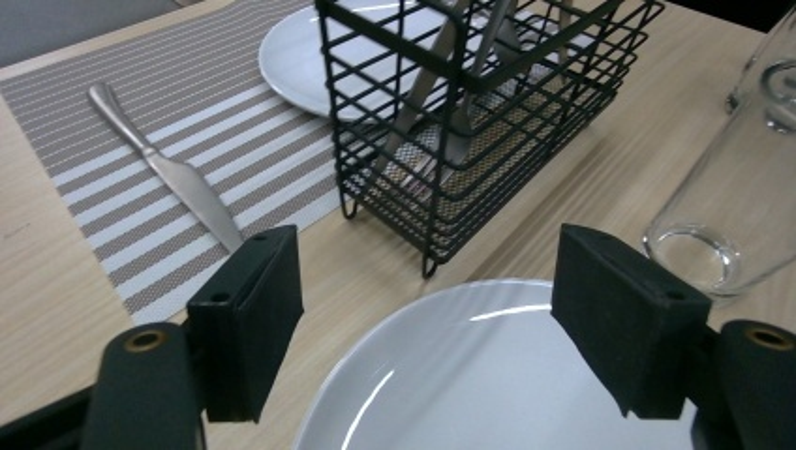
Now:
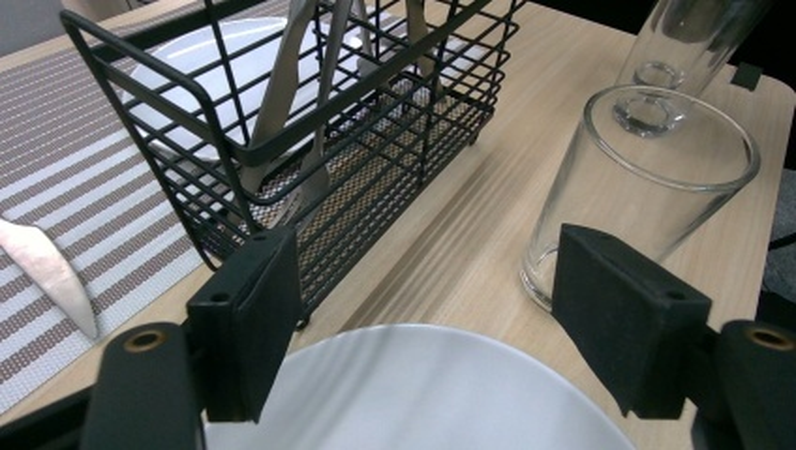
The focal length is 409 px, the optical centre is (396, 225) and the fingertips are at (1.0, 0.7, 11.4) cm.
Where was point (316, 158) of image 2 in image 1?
[464, 125]
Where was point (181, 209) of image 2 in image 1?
[339, 149]
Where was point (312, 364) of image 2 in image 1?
[440, 310]
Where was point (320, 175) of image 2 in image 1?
[466, 143]
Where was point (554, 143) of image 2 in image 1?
[671, 132]
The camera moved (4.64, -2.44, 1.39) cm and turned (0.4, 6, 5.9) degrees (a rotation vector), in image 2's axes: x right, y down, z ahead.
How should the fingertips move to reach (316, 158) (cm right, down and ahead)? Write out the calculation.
In image 1: (464, 125)
Lens distortion: small
Without the rotation = (464, 125) rotated by (-0.4, -6, -5.9) degrees = (410, 125)
Parallax in x = 410 - 316 = 94 px
Pixels from centre = 410 - 396 = 14 px
Depth = (focal length * move right - pixels from centre * move ahead) / parallax = (409 * 4.64 - 14 * 1.39) / 94 = (1897.76 - 19.46) / 94 = 1878.3 / 94 = 20.0 cm
Right of the camera = (x - centre x) * depth / focal length = (316 - 396) * 20.0 / 409 = -3.9 cm
Down from the camera = (y - centre y) * depth / focal length = (158 - 225) * 20.0 / 409 = -3.3 cm
From the fingertips = (right, down, depth) - fingertips = (-3.9, -3.3, 20.0) - (1.0, 0.7, 11.4) = (-4.9, -4.0, 8.6) cm
Between the fingers? no
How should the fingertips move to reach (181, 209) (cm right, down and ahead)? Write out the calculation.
In image 1: (339, 149)
Lens distortion: small
Without the rotation = (339, 149) rotated by (-0.4, -6, -5.9) degrees = (287, 159)
Parallax in x = 287 - 181 = 106 px
Pixels from centre = 287 - 396 = -109 px
Depth = (focal length * move right - pixels from centre * move ahead) / parallax = (409 * 4.64 - (-109) * 1.39) / 106 = (1897.76 - (-151.51)) / 106 = 2049.27 / 106 = 19.3 cm
Right of the camera: about -10.3 cm
Down from the camera: about -0.8 cm
From the fingertips = (right, down, depth) - fingertips = (-10.3, -0.8, 19.3) - (1.0, 0.7, 11.4) = (-11.3, -1.5, 7.9) cm
Between the fingers? no
